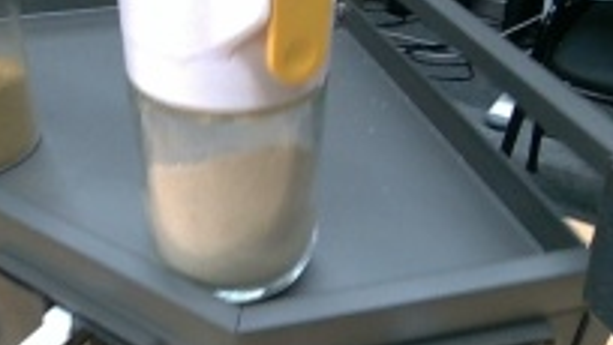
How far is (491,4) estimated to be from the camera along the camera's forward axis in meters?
2.25

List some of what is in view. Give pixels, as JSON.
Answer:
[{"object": "tray", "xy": [428, 151]}]

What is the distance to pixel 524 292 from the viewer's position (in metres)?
0.20

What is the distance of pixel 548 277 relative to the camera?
20.0 cm

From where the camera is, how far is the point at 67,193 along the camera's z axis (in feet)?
0.90

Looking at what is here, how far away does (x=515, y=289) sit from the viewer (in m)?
0.20

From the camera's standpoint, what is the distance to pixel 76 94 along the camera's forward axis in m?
0.34

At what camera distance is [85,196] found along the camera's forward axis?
275mm
